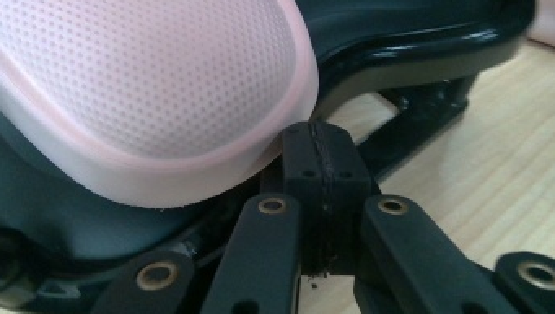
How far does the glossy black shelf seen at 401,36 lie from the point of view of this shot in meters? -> 0.149 m
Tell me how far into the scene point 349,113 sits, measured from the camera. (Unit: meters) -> 0.267 m
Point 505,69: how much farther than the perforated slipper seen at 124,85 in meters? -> 0.188 m
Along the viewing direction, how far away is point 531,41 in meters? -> 0.306 m
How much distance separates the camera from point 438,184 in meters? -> 0.229 m
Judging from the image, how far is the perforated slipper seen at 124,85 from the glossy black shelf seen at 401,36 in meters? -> 0.112 m
